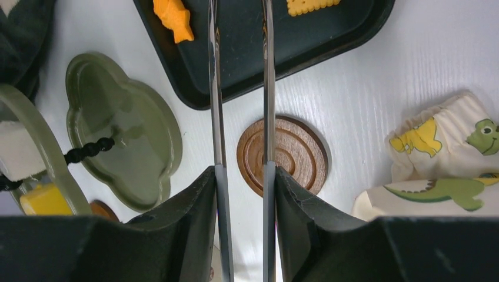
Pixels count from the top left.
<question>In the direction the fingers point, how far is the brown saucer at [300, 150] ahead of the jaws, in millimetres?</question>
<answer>85</answer>
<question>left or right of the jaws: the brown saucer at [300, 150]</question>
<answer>right</answer>
